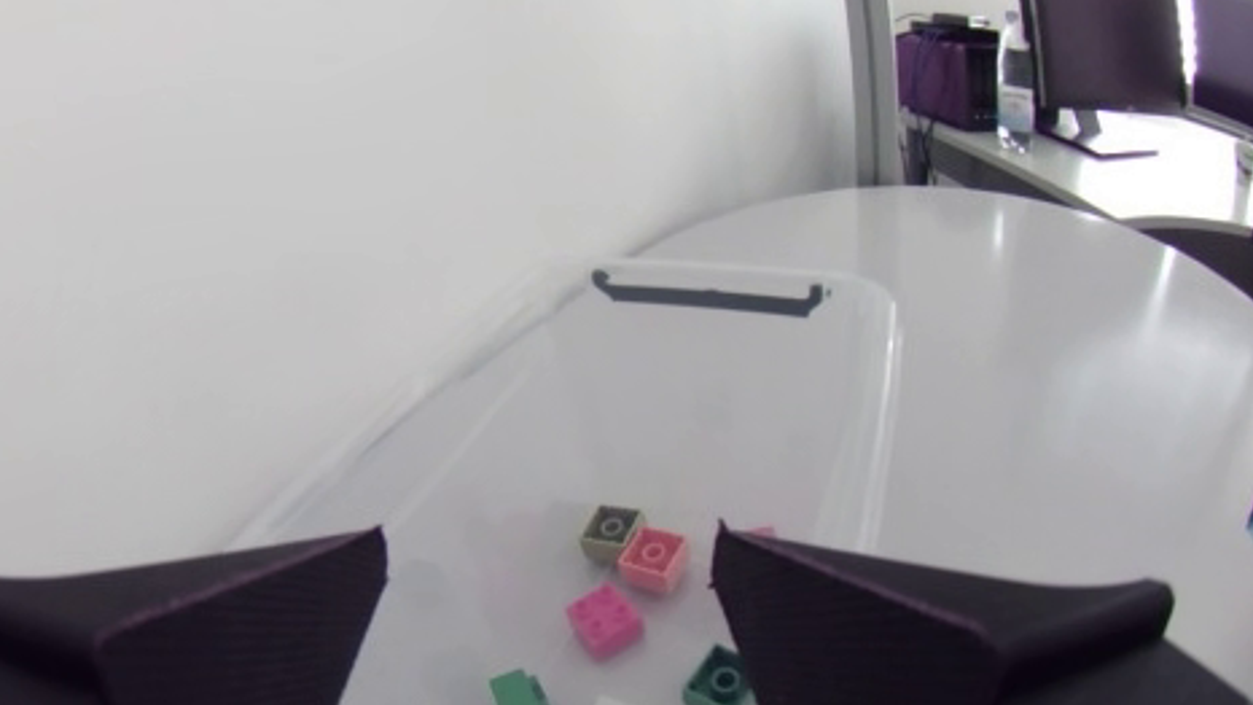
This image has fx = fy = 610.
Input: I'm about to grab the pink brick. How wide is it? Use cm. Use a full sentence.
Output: The breadth of the pink brick is about 3.5 cm.
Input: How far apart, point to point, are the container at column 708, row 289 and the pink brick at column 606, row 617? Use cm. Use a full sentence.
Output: The straight-line distance between the container and the pink brick is 18.2 cm.
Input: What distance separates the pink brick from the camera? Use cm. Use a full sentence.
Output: Looking through the camera, the pink brick is about 31.4 cm away.
